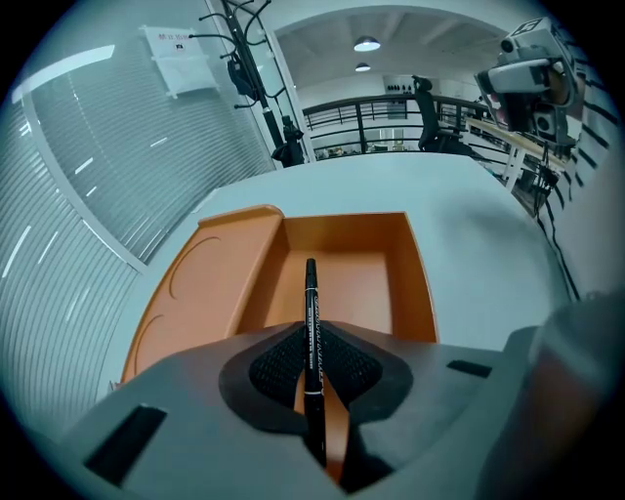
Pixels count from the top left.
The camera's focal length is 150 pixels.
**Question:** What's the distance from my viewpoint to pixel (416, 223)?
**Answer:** 0.186 m

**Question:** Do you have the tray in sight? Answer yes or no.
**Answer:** yes

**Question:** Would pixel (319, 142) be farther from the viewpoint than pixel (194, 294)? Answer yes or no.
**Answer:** yes

